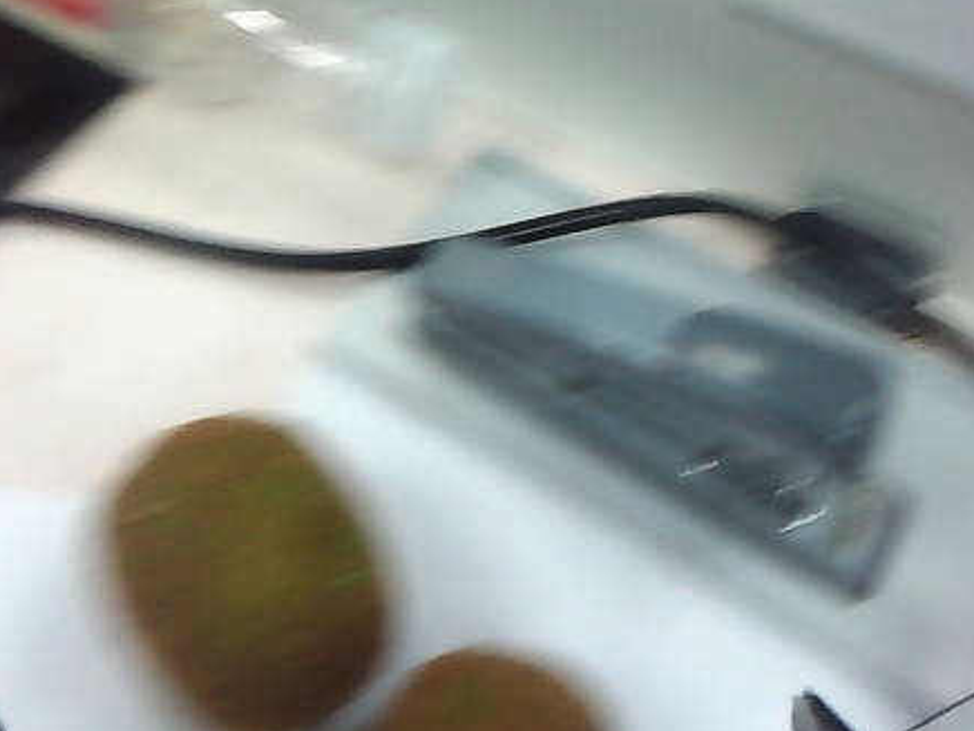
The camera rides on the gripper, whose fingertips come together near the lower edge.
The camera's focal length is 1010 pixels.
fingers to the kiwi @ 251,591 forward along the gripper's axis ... 0.080 meters.
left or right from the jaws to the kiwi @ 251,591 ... Left.
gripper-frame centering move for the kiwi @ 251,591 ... Left: 0.040 meters, then down: 0.071 meters.
